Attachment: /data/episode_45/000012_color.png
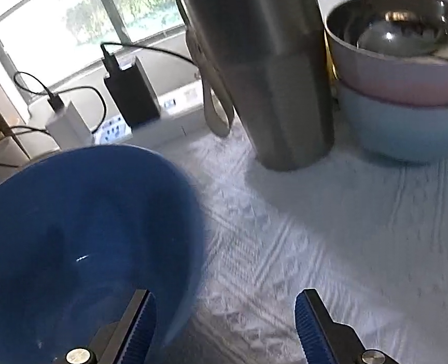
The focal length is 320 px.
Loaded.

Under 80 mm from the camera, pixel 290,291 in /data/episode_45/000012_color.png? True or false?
False.

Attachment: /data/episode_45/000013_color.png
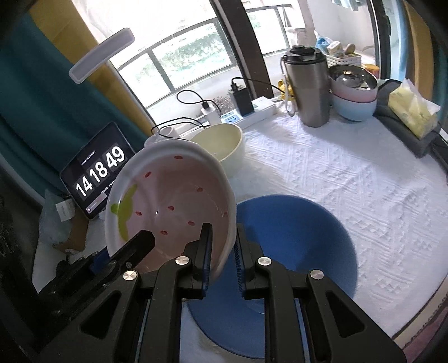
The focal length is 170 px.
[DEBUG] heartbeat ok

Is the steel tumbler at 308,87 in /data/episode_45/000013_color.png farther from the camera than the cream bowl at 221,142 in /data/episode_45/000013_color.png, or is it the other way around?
The cream bowl.

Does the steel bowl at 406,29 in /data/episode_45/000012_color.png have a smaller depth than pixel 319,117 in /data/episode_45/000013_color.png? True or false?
True.

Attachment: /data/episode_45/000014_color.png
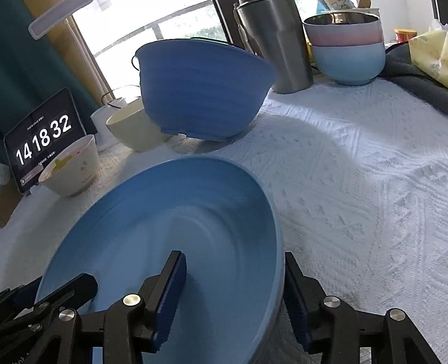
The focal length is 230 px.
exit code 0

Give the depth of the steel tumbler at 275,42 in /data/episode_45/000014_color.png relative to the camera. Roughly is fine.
Around 275 mm.

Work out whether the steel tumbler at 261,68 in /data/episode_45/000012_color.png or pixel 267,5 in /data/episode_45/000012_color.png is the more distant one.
The steel tumbler at 261,68 in /data/episode_45/000012_color.png.

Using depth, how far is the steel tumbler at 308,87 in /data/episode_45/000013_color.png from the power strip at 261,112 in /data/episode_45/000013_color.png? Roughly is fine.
Around 149 mm.

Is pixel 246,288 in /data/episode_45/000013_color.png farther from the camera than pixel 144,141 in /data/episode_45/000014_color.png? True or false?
False.

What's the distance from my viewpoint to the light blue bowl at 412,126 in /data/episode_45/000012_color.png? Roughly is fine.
Around 169 mm.

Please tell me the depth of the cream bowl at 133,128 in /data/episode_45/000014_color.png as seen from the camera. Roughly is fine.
Around 294 mm.

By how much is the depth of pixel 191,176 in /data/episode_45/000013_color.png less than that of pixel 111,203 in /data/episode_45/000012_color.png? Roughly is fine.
43 mm.

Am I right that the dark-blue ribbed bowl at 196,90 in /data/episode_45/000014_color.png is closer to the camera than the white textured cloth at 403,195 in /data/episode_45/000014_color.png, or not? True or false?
False.

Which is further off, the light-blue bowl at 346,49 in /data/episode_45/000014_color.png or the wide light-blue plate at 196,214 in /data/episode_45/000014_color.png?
The light-blue bowl.

